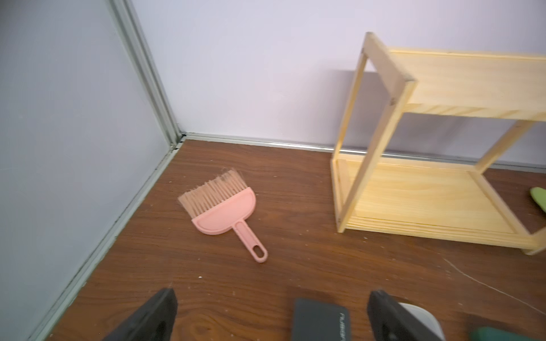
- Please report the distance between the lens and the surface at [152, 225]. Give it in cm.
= 34.0
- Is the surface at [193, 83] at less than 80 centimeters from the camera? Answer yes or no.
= yes
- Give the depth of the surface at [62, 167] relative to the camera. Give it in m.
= 0.292
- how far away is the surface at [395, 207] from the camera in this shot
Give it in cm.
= 33.6
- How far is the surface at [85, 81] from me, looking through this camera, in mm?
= 312
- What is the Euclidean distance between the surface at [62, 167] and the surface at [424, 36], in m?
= 0.636
